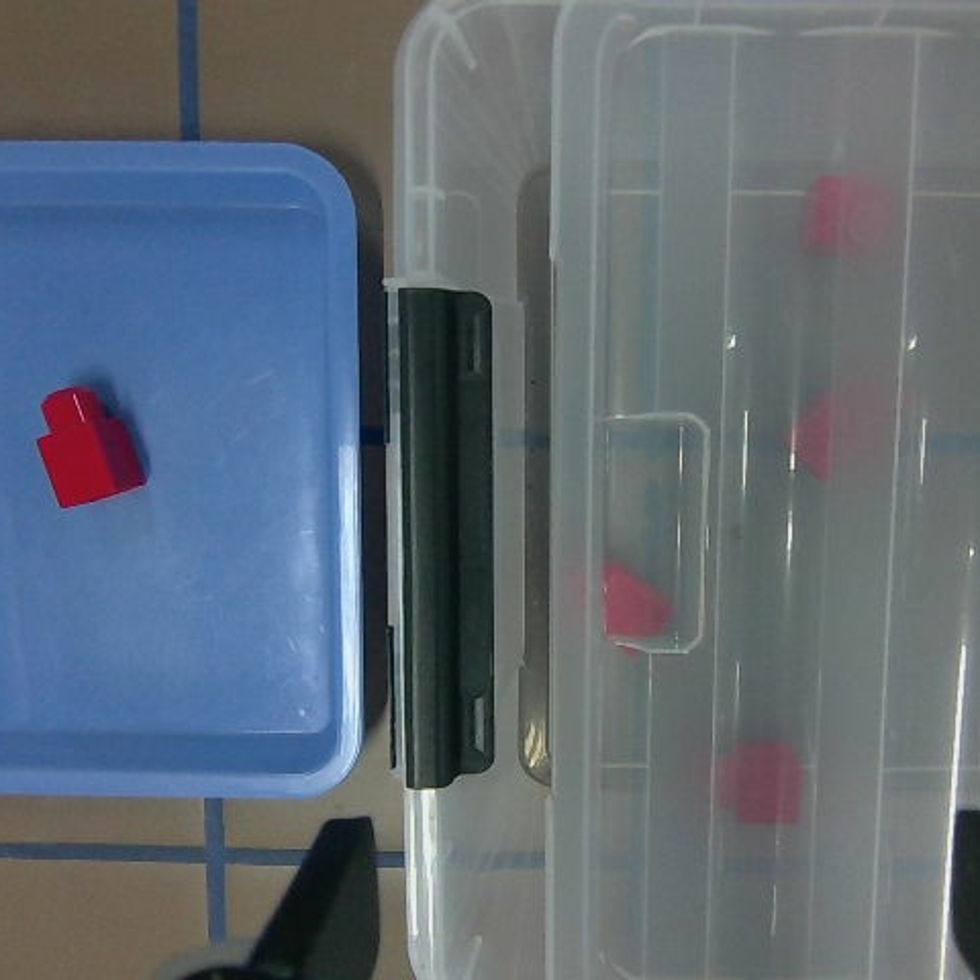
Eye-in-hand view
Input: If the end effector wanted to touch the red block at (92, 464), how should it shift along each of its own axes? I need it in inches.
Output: 10.3 inches to the left / 1.4 inches up / 12.6 inches forward
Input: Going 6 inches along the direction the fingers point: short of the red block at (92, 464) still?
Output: Yes
